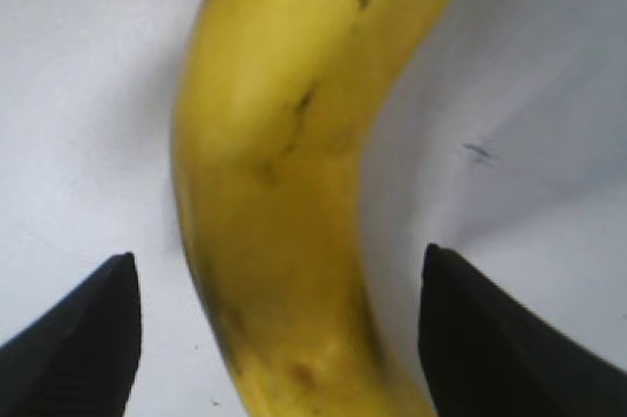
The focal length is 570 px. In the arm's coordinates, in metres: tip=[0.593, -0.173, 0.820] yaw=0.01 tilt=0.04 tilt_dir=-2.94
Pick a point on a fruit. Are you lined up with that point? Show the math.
Fruit: pixel (293, 204)
Going straight down, the gripper lands at: (278, 291)
Gap right in the image ≈ 0.003 m
Gap up in the image ≈ 0.030 m
Image right, in the arm's axes = (cos(yaw), sin(yaw)) = (cos(0.01), sin(0.01)) = (1.000, 0.010)
Image up, in the arm's axes = (-sin(yaw), cos(yaw)) = (-0.010, 1.000)
Move = gap right · image right + gap up · image up = 0.003 · (1.000, 0.010) + 0.030 · (-0.010, 1.000) = (0.003, 0.030) m
Target = tip + move = (0.593, -0.173) + (0.003, 0.030) = (0.596, -0.143) m
Distance to move = √(0.003² + 0.030²) = 0.030 m
Lined up (within 0.02 m)? 0.030 ≥ 0.02, so no
